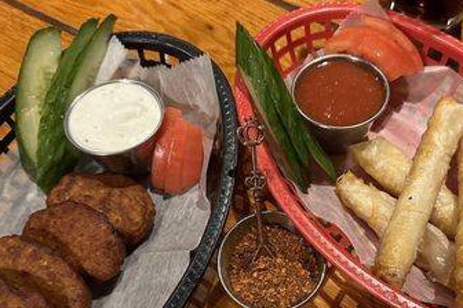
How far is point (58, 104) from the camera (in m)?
0.36
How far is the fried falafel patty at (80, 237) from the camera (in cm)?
32.9
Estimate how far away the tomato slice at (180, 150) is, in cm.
35.6
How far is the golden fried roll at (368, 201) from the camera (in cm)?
33.6
